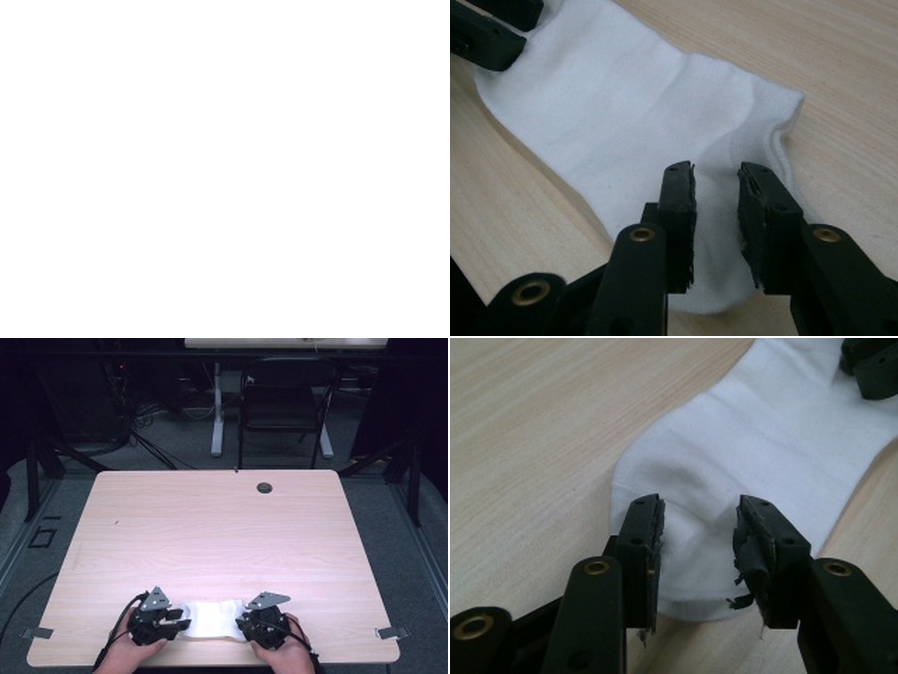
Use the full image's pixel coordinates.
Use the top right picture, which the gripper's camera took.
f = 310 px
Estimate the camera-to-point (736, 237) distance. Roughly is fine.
~9 cm.
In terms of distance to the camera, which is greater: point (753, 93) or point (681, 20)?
Point (681, 20).
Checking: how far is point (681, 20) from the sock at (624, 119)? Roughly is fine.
~8 cm.
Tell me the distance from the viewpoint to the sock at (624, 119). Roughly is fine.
~13 cm.
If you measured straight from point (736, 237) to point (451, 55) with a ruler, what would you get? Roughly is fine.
~20 cm.
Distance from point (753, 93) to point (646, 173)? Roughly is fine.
~5 cm.
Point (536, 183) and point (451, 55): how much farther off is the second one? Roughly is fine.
~5 cm.
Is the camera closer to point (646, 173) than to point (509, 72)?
Yes.
